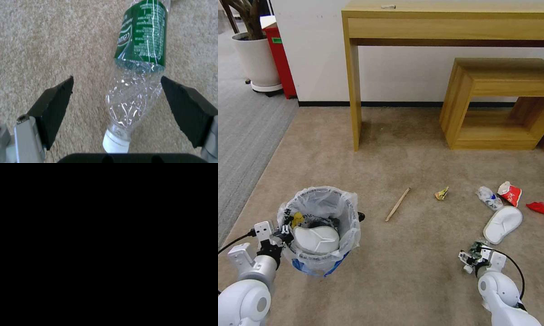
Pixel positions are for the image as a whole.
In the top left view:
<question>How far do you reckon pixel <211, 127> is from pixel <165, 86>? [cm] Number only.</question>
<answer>5.2</answer>
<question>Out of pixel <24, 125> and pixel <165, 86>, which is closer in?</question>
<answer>pixel <24, 125></answer>
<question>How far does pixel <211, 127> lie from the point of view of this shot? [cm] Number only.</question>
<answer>6.9</answer>
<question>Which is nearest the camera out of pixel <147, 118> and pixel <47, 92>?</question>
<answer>pixel <47, 92></answer>
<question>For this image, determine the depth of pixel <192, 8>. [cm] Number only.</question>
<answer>19.8</answer>
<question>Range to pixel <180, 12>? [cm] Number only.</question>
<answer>19.8</answer>
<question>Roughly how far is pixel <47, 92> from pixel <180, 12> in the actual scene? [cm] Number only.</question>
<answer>23.2</answer>
